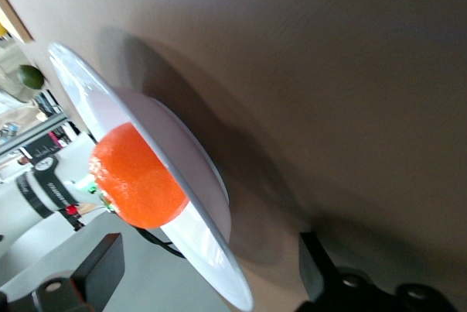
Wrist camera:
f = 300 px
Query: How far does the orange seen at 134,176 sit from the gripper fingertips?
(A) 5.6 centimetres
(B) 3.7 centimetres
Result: (A) 5.6 centimetres
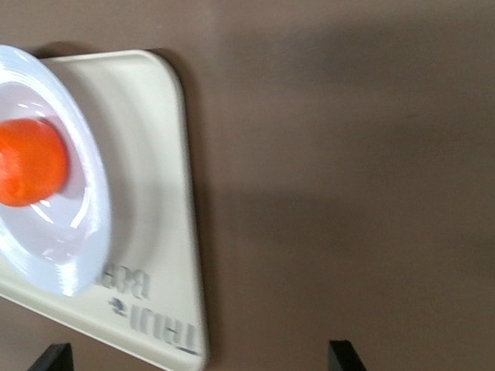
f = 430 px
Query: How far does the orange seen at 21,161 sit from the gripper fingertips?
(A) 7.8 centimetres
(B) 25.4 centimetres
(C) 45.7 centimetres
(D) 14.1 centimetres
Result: (B) 25.4 centimetres
